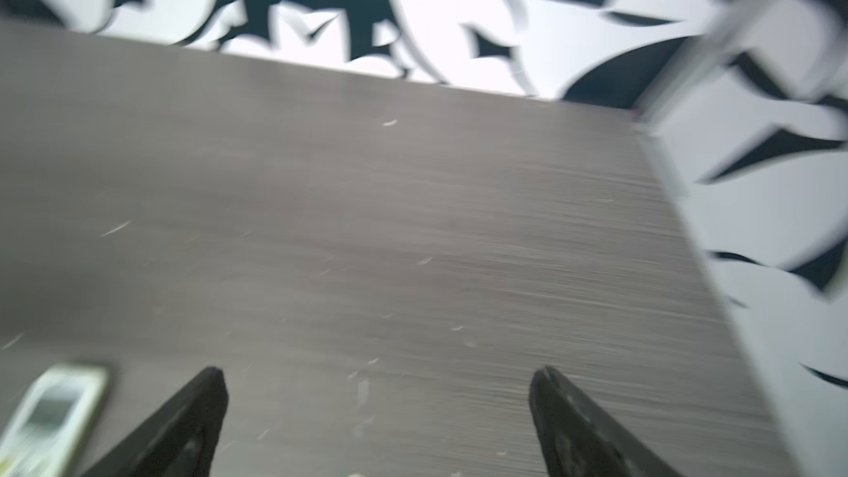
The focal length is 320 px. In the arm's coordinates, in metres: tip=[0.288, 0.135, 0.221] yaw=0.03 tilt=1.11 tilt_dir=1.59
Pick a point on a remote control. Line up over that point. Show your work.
Remote control: at (48, 420)
Going straight down, the gripper lands at: (373, 431)
Gap right in the picture ≈ -0.263 m
Gap up in the picture ≈ 0.008 m
Picture right, in the arm's axes = (cos(yaw), sin(yaw)) = (cos(0.03), sin(0.03)) = (1.000, 0.030)
Picture up, in the arm's axes = (-sin(yaw), cos(yaw)) = (-0.030, 1.000)
Move = gap right * picture right + gap up * picture up = -0.263 * (1.000, 0.030) + 0.008 * (-0.030, 1.000) = (-0.263, 0.000) m
Goal = tip + move = (0.288, 0.135) + (-0.263, 0.000) = (0.025, 0.135) m
Length of the move = sqrt((-0.263)^2 + 0.000^2) = 0.263 m
Lined up already (within 0.02 m)? 0.263 >= 0.02, so no
